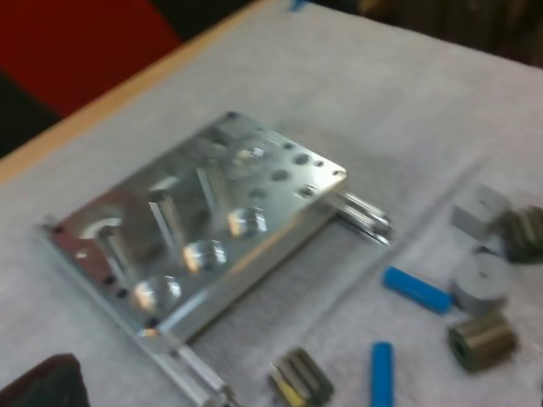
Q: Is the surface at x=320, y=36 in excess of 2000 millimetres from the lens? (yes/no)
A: No
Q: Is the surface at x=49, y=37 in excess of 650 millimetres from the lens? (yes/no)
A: Yes
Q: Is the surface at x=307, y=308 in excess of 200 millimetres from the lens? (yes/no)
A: Yes
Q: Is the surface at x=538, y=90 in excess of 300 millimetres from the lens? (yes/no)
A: Yes
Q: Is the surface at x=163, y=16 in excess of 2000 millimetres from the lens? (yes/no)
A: No
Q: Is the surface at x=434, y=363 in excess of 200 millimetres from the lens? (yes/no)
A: Yes
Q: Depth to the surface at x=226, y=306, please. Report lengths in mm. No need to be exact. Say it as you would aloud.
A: Four hundred ninety-one millimetres
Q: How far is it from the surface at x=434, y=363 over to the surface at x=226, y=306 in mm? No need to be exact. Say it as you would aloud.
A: One hundred eighty millimetres
